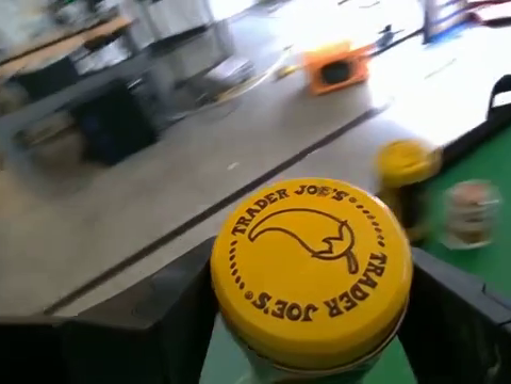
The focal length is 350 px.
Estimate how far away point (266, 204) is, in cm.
8.9
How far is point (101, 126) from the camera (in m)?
2.323
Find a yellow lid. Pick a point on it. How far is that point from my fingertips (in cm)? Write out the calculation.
Where the fingertips would meet: at (300, 255), depth ≈ 11.0 cm
Yellow lid: at (310, 266), depth ≈ 7.7 cm
Forward = object depth - fingertip depth = 7.7 - 11.0 = -3.3 cm
Right of the fingertips ≈ -0.1 cm
Down from the fingertips ≈ -0.3 cm
Distance = √(forward² + right² + down²) = √((-3.3)² + (-0.1)² + (-0.3)²) = 3.3 cm
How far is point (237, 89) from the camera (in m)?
2.886
